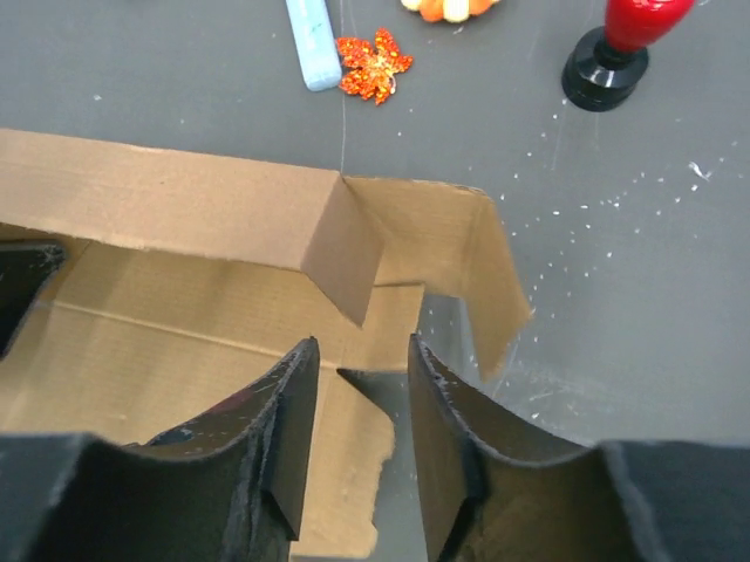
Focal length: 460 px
The camera depth at the paper box near [162, 223] is 16.2 cm.
Taken left-right from the claw, the light blue marker near [316, 52] is located 3.0 cm to the left.
With respect to the gripper tips, the lateral displacement of the paper box near [162, 223] is 7.2 cm to the left.
